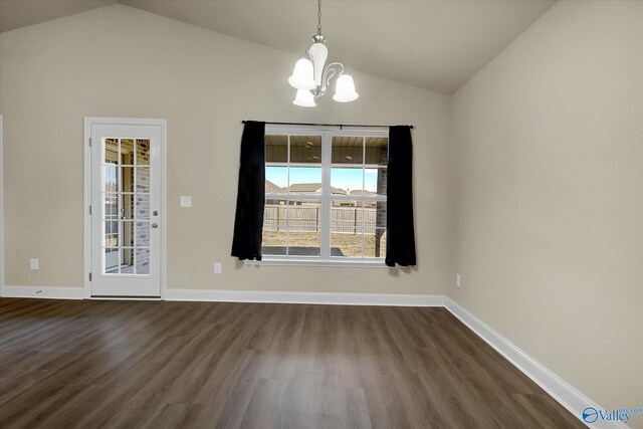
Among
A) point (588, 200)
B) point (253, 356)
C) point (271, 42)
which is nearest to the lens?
point (588, 200)

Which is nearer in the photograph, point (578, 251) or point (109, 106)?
point (578, 251)

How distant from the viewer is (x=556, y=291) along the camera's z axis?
194 cm

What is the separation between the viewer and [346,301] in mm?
3623

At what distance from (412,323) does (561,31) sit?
264 cm

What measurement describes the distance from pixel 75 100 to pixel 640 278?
17.2 feet

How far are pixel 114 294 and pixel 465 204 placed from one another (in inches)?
167

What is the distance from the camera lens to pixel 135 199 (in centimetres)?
363

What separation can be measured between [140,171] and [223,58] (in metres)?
1.69

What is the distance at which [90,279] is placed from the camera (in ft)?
11.9

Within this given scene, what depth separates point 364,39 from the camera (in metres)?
2.88

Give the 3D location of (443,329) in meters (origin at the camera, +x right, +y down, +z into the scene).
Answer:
(1.20, 1.13, 2.94)

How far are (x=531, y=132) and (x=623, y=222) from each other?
0.92 m

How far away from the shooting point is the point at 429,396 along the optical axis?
1.87 m

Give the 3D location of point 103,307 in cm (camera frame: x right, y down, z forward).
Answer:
(-244, 105, 335)

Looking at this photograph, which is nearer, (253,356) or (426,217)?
(253,356)

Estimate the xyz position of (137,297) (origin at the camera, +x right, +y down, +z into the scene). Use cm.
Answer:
(-224, 101, 363)

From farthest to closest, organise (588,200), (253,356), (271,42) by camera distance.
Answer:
(271,42)
(253,356)
(588,200)

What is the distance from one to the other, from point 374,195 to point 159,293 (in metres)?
2.89

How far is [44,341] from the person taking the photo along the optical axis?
8.28ft

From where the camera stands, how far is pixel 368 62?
3307mm

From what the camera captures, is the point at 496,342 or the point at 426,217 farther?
the point at 426,217

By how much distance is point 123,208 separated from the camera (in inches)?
144
